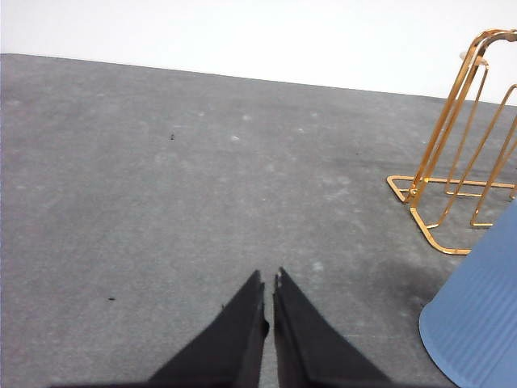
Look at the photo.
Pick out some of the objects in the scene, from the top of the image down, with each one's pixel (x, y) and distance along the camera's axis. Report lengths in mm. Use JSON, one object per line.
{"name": "gold wire rack", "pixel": [408, 189], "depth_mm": 414}
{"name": "blue cylindrical container", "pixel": [468, 330], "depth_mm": 216}

